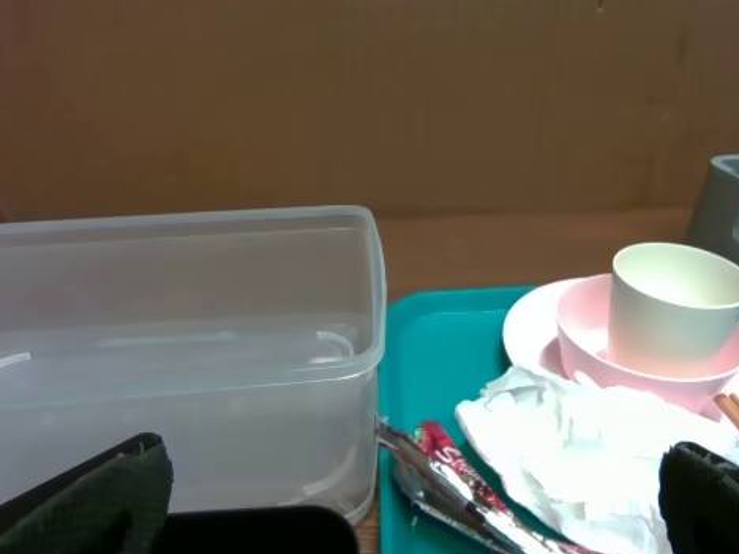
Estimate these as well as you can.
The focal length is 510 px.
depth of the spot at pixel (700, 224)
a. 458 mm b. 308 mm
a
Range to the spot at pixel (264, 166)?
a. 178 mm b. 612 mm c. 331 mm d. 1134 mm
b
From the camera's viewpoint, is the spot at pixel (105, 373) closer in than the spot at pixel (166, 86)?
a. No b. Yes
b
